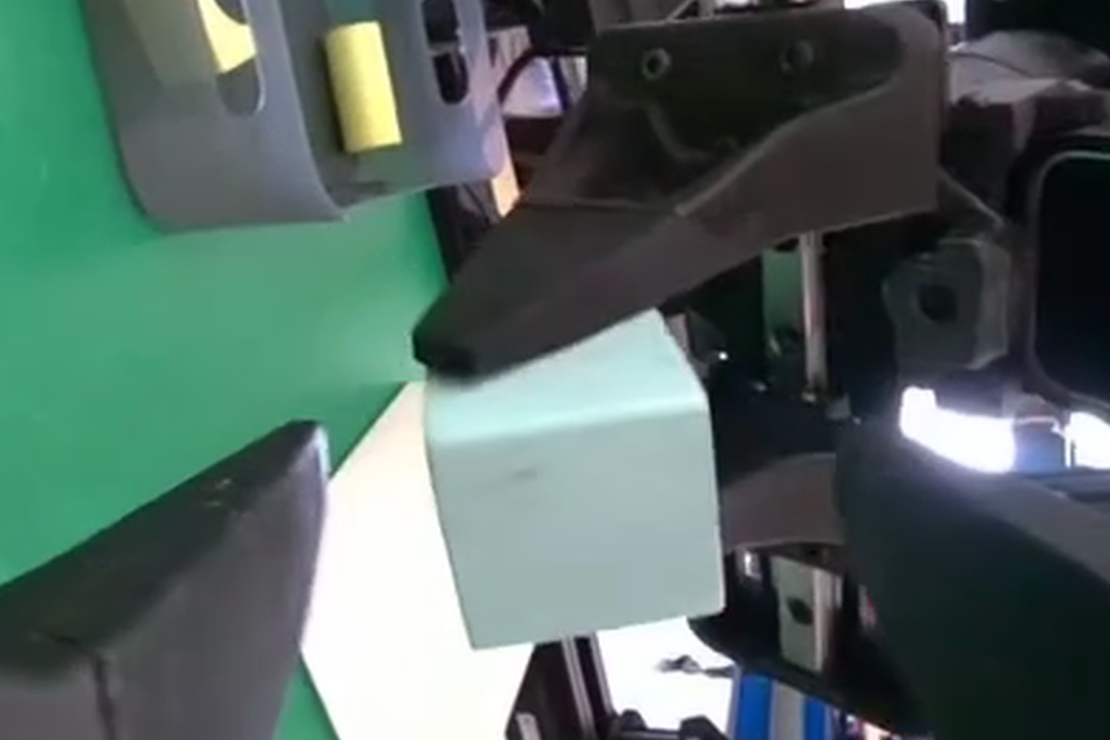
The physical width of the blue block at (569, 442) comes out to 1.3 inches.
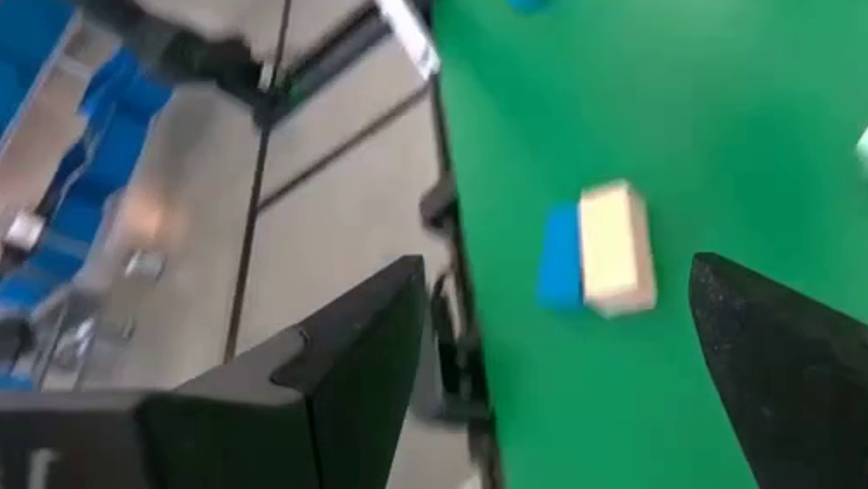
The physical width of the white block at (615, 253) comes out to 1.5 inches.
